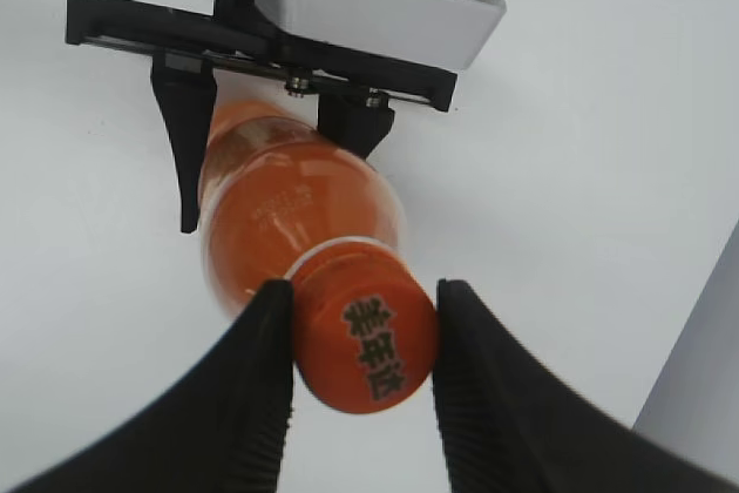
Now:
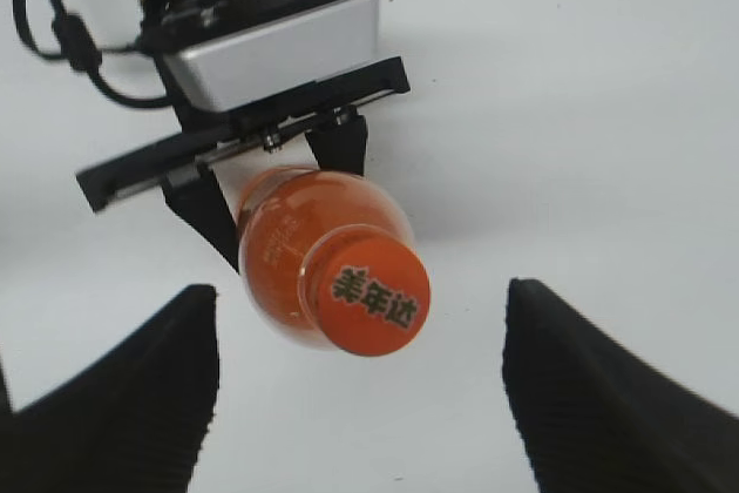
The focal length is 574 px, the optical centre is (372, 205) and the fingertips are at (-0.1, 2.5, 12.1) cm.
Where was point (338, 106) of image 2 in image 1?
[375, 87]
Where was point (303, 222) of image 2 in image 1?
[316, 201]
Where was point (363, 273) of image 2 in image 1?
[387, 316]
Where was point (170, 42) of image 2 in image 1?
out of view
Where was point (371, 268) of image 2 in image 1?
[396, 317]
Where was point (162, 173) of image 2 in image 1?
[163, 46]
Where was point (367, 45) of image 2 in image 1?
[464, 55]
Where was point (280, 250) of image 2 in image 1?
[277, 217]
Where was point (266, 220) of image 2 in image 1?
[271, 174]
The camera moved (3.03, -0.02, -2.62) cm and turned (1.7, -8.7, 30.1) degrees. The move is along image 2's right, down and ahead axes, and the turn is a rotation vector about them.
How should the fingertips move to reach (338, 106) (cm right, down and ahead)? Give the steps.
Match in image 1: (375, 87)
Lens distortion: small
Corrected for the turn = (375, 87) rotated by (-1.7, 8.7, -30.1) degrees = (403, 95)
Disparity in x = 403 - 338 = 65 px
Pixels from centre = 403 - 372 = 31 px
Depth = (focal length * move right - pixels from centre * move ahead) / disparity = (574 * 3.03 - 31 * (-2.62)) / 65 = (1739.22 - (-81.22)) / 65 = 1820.44 / 65 = 28.0 cm
Right of the camera = (x - centre x) * depth / focal length = (338 - 372) * 28.0 / 574 = -1.7 cm
Down from the camera = (y - centre y) * depth / focal length = (106 - 205) * 28.0 / 574 = -4.8 cm
Offset = (right, down, depth) - fingertips = (-1.7, -4.8, 28.0) - (-0.1, 2.5, 12.1) = (-1.6, -7.3, 15.9) cm
Between the fingers? no
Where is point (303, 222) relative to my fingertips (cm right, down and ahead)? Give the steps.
Match in image 1: (316, 201)
Lens distortion: small
Corrected for the turn = (316, 201) rotated by (-1.7, 8.7, -30.1) degrees = (409, 223)
Disparity in x = 409 - 303 = 106 px
Pixels from centre = 409 - 372 = 37 px
Depth = (focal length * move right - pixels from centre * move ahead) / disparity = (574 * 3.03 - 37 * (-2.62)) / 106 = (1739.22 - (-96.94)) / 106 = 1836.16 / 106 = 17.3 cm
Right of the camera = (x - centre x) * depth / focal length = (303 - 372) * 17.3 / 574 = -2.1 cm
Down from the camera = (y - centre y) * depth / focal length = (222 - 205) * 17.3 / 574 = 0.5 cm
Offset = (right, down, depth) - fingertips = (-2.1, 0.5, 17.3) - (-0.1, 2.5, 12.1) = (-2.0, -2.0, 5.2) cm
Between the fingers? no
